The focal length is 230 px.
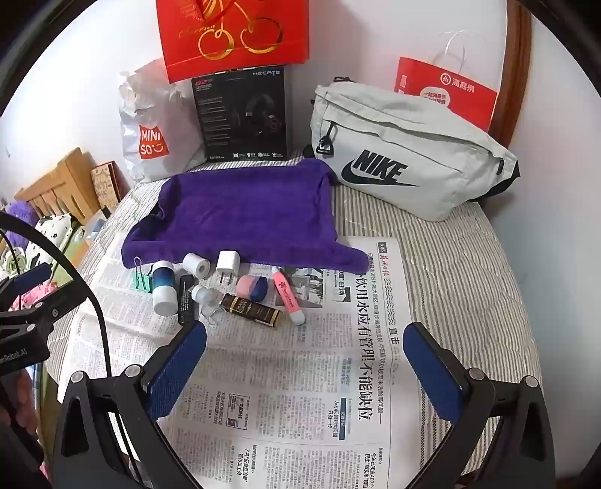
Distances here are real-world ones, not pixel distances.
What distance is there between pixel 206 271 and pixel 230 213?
0.411 ft

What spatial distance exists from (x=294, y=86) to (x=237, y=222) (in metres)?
0.359

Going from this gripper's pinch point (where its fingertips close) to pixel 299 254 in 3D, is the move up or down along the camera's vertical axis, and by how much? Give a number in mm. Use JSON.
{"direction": "up", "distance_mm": 38}

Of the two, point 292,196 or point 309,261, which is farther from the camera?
point 292,196

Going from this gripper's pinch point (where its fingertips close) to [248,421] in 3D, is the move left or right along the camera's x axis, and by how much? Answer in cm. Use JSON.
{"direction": "left", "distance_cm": 6.1}

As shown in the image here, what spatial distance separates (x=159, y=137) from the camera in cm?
37.8

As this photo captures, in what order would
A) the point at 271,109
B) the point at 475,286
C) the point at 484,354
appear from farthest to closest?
the point at 271,109
the point at 475,286
the point at 484,354

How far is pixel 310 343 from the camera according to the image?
251 mm

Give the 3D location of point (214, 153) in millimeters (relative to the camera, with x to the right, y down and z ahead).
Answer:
(-227, -255, 506)

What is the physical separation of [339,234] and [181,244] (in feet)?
0.805

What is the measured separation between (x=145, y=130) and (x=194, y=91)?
5.51 inches

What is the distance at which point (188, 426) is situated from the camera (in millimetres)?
179

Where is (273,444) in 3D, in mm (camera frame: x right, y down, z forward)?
(-33, 194, 178)

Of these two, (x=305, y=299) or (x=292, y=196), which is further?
(x=292, y=196)

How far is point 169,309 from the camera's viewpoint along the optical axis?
261 mm

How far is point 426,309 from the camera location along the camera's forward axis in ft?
0.907

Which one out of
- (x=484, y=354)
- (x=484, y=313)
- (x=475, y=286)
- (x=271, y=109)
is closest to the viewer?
(x=484, y=354)

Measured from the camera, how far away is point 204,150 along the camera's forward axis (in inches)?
19.93

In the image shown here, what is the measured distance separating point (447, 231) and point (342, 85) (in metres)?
0.341

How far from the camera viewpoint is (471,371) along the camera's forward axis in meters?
0.061

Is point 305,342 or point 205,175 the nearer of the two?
point 305,342

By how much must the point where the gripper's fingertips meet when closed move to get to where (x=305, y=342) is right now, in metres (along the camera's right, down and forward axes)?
(-0.002, 0.062, 0.123)

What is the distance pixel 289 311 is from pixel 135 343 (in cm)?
21.9

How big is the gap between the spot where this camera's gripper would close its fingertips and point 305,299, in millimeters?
164

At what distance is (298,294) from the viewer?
296 mm

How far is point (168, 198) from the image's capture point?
39.6 cm

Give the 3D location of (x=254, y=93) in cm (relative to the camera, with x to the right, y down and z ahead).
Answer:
(-10.5, -33.5, 38.6)
